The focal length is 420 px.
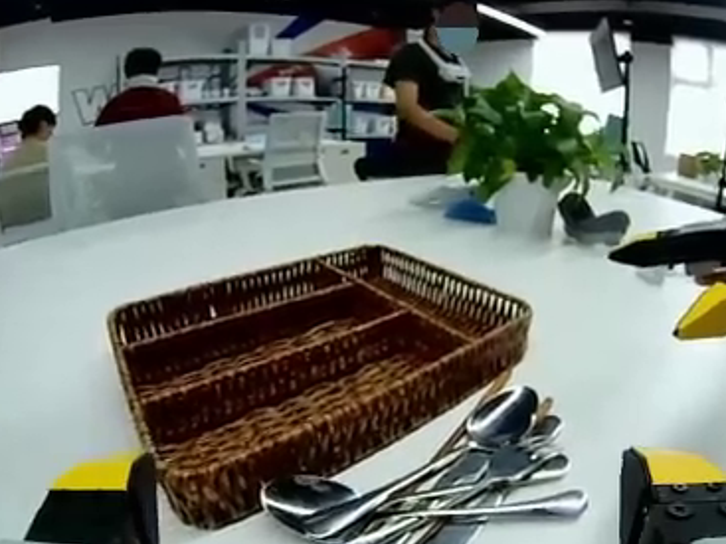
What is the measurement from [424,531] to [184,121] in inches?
45.82

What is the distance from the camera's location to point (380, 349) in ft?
1.227

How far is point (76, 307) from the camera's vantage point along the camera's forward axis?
472 mm

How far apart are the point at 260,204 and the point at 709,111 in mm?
5415

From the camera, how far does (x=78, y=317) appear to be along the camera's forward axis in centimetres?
44.6

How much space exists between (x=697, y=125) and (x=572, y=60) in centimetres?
187.3

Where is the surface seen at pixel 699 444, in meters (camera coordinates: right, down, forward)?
(0.280, 0.142, 0.243)

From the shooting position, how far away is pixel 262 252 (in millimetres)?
678

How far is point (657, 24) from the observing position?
3665 mm

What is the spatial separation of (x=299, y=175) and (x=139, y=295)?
2369 mm

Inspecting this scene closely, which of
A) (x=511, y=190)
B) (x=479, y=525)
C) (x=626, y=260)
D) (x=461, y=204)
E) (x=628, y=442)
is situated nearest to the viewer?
(x=479, y=525)

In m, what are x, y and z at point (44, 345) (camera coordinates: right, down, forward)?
(-0.372, 0.082, 0.379)

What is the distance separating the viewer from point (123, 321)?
0.366m

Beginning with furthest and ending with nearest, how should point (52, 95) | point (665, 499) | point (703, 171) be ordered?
point (703, 171) > point (52, 95) > point (665, 499)

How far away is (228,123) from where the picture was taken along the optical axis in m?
4.560

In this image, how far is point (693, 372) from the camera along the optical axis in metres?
0.337

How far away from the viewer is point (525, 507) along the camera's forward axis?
0.715 ft

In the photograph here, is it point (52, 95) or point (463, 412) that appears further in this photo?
point (52, 95)

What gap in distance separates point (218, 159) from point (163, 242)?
203.2cm

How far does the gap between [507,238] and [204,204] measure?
29.61 inches

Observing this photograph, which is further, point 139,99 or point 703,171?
point 703,171

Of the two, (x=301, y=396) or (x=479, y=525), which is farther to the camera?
(x=301, y=396)

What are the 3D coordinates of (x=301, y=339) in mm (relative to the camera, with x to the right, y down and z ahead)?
(-61, 66, 410)
